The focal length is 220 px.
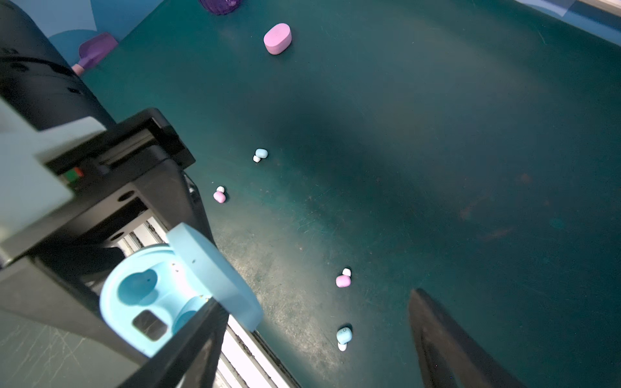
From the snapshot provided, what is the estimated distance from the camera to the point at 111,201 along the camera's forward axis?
0.333 feet

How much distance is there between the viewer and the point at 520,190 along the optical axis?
1.092 feet

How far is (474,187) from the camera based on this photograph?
0.342 metres

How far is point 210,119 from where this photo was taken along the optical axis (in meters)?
0.435

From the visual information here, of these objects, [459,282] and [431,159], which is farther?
[431,159]

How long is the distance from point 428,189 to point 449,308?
0.161 metres

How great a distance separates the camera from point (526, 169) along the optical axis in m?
0.340

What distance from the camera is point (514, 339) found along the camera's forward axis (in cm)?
28.7

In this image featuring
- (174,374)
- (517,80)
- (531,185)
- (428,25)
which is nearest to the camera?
(174,374)

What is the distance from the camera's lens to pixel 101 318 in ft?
0.304

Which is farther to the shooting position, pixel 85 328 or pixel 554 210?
pixel 554 210

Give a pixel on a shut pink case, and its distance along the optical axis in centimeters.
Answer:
[277,38], 43.6 centimeters

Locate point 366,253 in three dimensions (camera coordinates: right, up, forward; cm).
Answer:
(8.6, -10.3, 33.7)

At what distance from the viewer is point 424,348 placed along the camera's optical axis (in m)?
0.085

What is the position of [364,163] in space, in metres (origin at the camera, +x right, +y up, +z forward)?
(0.091, 0.030, 0.374)

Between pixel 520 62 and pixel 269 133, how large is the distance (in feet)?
1.534

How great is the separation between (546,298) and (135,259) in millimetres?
457

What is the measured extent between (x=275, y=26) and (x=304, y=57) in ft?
0.275
